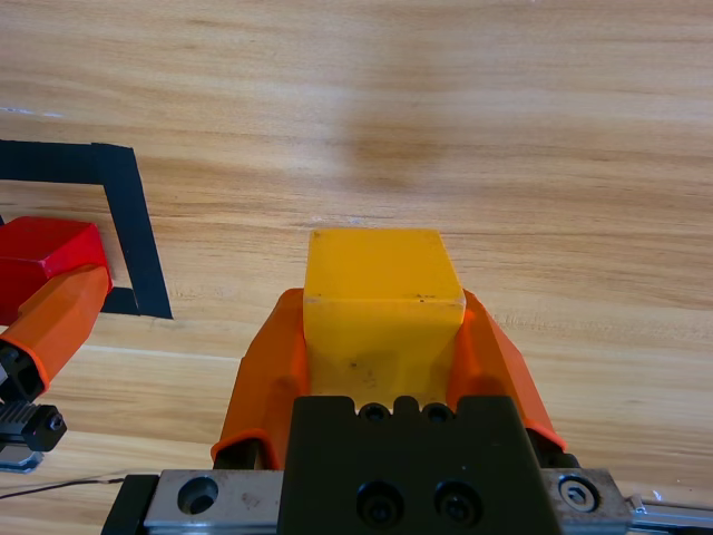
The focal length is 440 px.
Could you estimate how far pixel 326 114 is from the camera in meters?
0.19

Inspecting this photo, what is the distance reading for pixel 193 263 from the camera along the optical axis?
235mm

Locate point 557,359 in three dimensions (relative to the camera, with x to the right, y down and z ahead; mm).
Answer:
(117, 48, 253)

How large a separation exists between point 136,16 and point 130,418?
262 mm

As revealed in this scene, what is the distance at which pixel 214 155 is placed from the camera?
20.0cm

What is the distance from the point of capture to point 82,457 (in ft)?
1.14

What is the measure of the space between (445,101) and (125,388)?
0.27m

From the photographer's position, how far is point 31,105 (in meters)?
0.19

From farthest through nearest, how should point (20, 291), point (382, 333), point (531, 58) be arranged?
point (20, 291) → point (531, 58) → point (382, 333)

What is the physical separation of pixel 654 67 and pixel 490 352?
144 millimetres

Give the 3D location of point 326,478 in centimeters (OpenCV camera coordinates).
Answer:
(-0.5, 3.1, 6.8)

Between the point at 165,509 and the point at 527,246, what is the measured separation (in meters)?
0.19

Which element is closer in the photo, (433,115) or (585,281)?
(433,115)

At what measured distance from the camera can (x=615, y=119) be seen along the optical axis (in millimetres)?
179

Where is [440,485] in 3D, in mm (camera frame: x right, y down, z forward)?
(13, 32, 67)

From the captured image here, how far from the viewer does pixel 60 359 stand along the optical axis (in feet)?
0.59

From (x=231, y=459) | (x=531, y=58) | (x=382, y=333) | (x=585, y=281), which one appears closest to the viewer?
(x=231, y=459)

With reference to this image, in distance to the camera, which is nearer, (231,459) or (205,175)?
(231,459)

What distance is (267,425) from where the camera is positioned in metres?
0.09

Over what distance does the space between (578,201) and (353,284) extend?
139mm

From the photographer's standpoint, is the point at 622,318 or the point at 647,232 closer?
the point at 647,232

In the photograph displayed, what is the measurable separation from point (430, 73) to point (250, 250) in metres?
0.12

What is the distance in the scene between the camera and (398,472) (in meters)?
0.07
